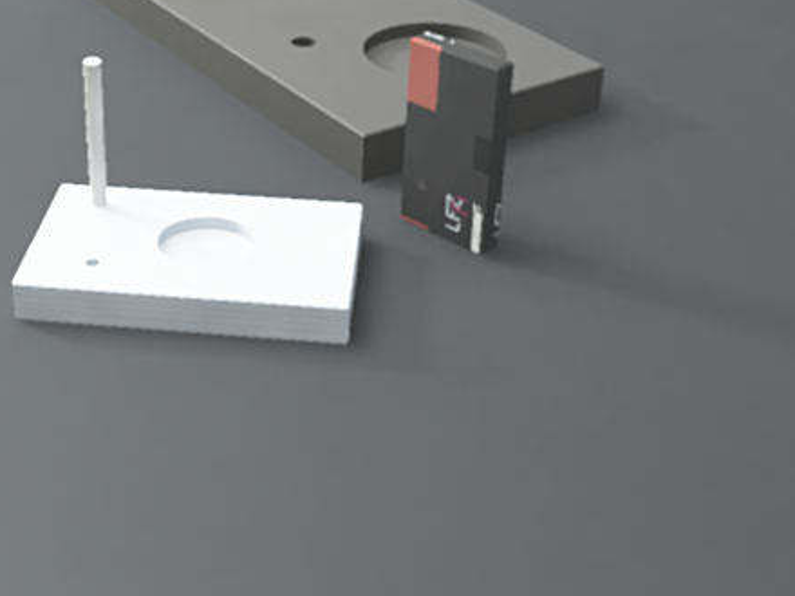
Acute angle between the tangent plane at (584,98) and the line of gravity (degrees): 0°
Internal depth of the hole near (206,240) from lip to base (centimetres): 0.4cm
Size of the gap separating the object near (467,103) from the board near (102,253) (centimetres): 1.6cm
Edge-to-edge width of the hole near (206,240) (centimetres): 2.7cm
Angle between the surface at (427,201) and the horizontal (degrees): 90°
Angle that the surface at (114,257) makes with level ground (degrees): 0°
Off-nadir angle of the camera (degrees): 57°
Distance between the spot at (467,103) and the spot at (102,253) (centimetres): 10.5cm
